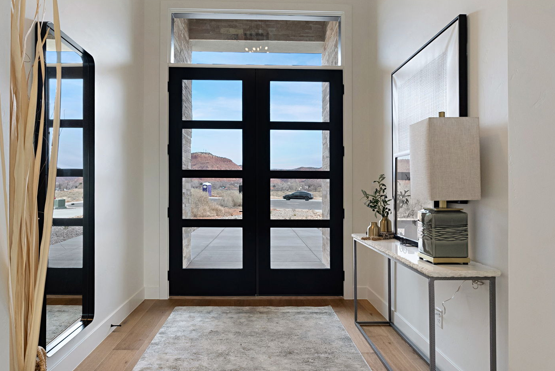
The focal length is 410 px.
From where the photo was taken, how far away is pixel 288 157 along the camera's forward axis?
398 centimetres

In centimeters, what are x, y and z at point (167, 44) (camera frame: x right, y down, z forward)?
(-106, -135, 390)

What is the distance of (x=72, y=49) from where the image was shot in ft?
7.69

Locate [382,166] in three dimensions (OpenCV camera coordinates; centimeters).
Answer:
(91, -17, 359)

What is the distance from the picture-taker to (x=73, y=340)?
239cm

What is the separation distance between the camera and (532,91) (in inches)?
41.7

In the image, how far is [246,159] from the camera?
13.0 feet

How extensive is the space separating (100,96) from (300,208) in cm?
205

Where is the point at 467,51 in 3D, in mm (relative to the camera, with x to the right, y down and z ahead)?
(993, -702, 2170)

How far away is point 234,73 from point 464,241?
2.72 m

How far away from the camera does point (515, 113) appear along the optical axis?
1.14 metres

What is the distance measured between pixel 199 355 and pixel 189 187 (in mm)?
1777

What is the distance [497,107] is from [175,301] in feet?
10.2

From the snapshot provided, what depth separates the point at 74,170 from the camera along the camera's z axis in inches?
92.3

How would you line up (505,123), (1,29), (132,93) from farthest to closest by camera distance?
(132,93) > (505,123) > (1,29)

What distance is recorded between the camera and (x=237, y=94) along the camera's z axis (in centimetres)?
398

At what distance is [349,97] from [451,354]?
2.47 meters

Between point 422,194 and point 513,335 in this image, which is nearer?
point 513,335

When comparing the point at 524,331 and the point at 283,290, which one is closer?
the point at 524,331

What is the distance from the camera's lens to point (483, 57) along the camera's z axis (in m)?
2.01

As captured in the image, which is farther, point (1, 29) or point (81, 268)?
point (81, 268)

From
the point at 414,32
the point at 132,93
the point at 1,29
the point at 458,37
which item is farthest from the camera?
the point at 132,93

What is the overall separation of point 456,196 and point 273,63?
8.40 feet
